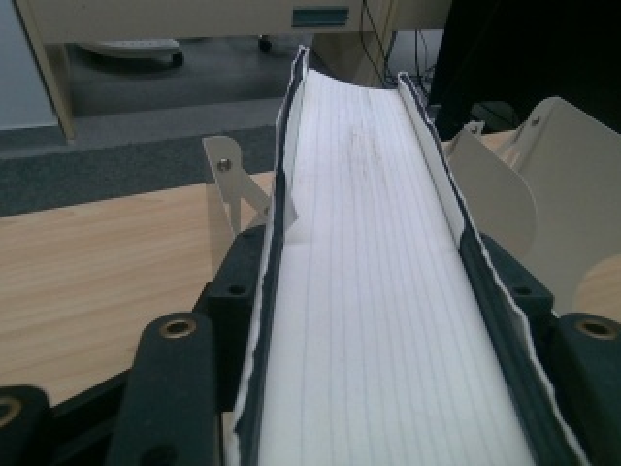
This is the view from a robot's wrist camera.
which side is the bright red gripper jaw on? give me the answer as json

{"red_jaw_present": false, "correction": "the gripper parts on both sides are black, not bright red"}

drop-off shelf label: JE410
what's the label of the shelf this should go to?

it should go to the shelf labelled JE410.

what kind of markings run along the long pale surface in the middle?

it has thin, faint lines running along its length.

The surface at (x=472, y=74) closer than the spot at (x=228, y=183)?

no

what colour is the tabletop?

the tabletop is a light tan wood colour.

